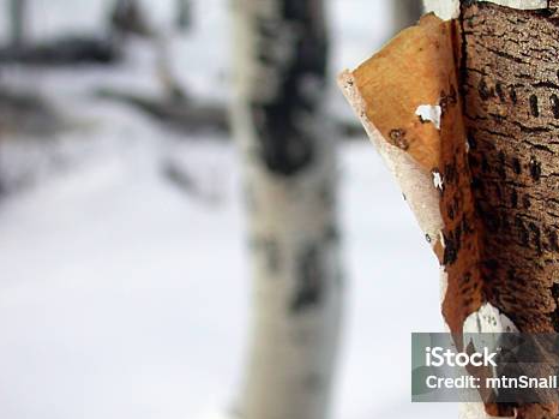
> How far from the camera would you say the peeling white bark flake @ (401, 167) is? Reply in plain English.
The picture puts the peeling white bark flake @ (401, 167) at a depth of 442 mm.
